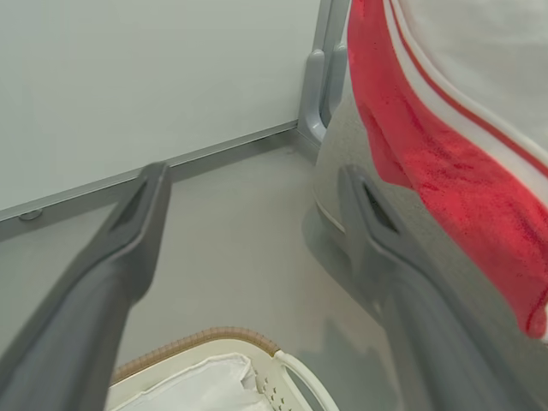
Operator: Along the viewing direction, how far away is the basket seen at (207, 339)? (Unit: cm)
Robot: about 43.7 centimeters
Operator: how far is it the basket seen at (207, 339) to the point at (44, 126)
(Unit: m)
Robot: about 0.382 meters
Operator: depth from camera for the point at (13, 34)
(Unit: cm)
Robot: about 46.4 centimeters
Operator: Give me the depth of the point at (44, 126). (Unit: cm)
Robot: about 56.3 centimeters
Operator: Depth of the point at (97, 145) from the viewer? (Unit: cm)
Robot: about 63.6 centimeters
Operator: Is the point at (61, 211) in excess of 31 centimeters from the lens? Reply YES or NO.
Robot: YES
